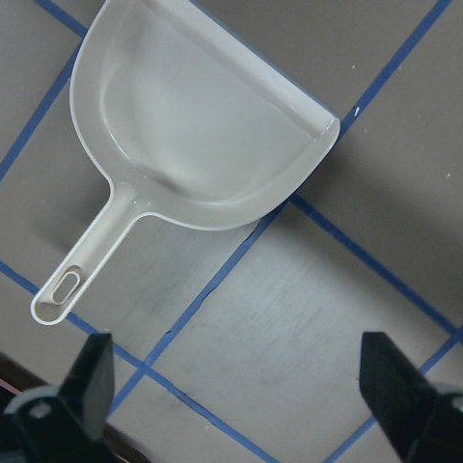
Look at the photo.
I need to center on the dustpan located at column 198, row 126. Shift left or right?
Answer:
Left.
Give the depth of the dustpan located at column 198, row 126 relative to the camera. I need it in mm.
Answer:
427 millimetres.
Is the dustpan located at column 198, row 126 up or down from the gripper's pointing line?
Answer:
Up.
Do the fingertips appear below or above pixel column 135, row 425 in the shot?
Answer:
Above.
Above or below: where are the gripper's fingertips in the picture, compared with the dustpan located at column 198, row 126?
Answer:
Below.
